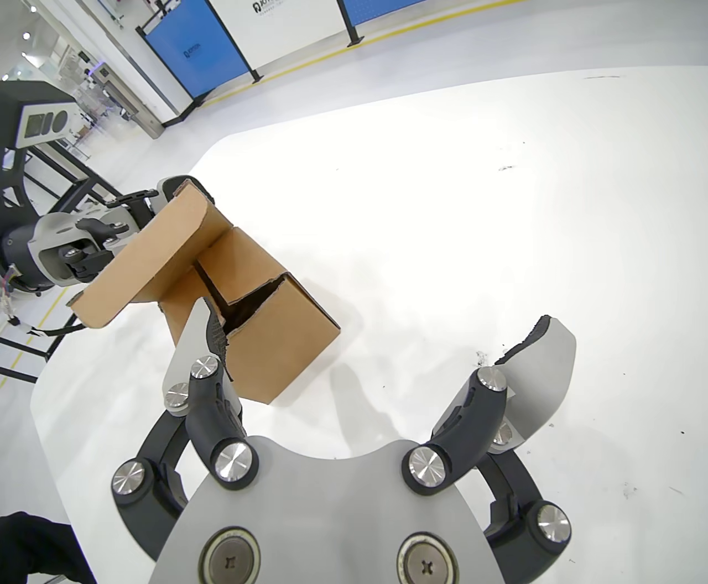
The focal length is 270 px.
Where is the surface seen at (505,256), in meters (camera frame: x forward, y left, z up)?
(0.177, -0.122, 0.026)

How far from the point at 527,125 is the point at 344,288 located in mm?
229

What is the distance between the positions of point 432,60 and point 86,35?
3.661 metres

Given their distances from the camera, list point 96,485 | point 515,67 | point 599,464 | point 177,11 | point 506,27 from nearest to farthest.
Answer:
point 599,464
point 96,485
point 515,67
point 506,27
point 177,11

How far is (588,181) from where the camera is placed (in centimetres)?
17.2

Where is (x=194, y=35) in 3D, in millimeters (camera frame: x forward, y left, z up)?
(2678, 1431, 2805)

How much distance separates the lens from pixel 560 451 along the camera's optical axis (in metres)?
0.119

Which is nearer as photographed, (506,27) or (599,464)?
(599,464)

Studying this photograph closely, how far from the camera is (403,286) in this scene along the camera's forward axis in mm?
203

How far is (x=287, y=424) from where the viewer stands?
0.192 metres

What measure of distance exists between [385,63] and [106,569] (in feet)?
8.412

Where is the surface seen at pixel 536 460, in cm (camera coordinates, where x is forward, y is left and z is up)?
(12.2, -10.3, -8.2)

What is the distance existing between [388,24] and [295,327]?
3.195 m

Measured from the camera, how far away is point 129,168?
3.307 m

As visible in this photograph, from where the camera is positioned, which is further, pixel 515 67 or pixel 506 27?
pixel 506 27

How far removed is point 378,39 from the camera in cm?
211.3

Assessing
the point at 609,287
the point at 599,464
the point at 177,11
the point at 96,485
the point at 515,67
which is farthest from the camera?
the point at 177,11

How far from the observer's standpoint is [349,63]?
2111 millimetres

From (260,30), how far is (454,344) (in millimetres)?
3637

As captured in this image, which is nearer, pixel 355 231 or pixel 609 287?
pixel 609 287

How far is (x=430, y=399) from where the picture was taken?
0.519 feet

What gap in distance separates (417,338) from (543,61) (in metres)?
1.791

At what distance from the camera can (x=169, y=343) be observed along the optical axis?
30.2 cm
